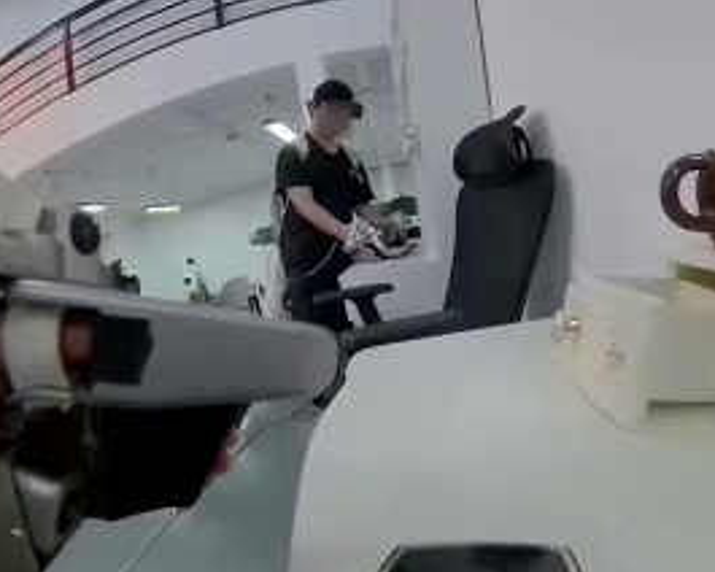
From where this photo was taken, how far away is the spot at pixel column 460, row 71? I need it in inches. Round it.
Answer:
I'd say 55 inches.
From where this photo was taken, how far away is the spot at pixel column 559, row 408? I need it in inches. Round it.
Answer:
I'd say 9 inches.
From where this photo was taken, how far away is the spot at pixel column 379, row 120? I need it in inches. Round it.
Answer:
I'd say 156 inches.
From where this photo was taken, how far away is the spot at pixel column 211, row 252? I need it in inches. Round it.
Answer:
I'd say 181 inches.
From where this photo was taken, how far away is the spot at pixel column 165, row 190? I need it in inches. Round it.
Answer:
I'd say 181 inches.
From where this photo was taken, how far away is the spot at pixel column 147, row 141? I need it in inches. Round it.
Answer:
I'd say 162 inches.
